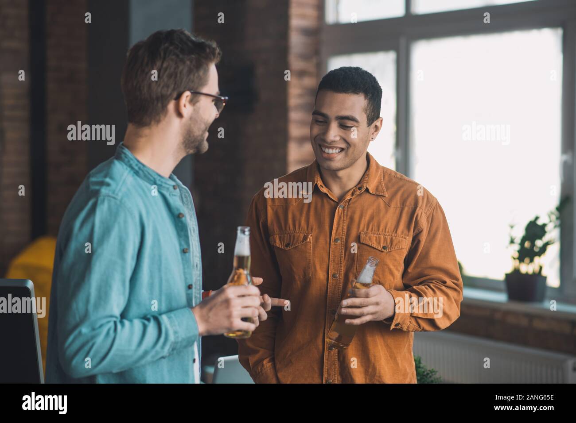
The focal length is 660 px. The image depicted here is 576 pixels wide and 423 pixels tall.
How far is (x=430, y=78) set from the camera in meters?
4.07

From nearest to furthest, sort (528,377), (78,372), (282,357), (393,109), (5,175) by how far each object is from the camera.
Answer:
(78,372) < (282,357) < (528,377) < (393,109) < (5,175)

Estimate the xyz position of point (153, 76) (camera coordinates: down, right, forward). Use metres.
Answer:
(-0.27, -0.26, 1.29)

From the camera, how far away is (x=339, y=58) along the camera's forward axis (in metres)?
4.48

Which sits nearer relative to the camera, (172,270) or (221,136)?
(172,270)

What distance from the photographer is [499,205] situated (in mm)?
3770

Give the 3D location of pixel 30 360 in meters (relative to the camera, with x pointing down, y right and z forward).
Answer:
(0.29, -0.49, 1.25)

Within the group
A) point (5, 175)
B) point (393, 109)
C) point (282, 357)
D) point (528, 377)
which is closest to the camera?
point (282, 357)

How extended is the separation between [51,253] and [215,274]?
1135mm

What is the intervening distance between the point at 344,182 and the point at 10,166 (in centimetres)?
416

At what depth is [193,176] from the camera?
16.4ft

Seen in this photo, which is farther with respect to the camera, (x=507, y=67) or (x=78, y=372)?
(x=507, y=67)

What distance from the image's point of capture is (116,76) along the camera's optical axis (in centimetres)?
416

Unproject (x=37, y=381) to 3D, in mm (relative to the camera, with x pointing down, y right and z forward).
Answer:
(329, -483, 1267)

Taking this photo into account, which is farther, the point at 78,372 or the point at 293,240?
the point at 293,240

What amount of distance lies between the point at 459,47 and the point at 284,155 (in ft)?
4.26

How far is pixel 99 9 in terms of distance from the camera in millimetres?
4215

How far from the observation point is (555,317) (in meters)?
3.38

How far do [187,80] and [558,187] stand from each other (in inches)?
108

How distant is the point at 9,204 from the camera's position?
5.21 meters

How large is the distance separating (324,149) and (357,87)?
19cm

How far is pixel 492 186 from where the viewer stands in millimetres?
3799
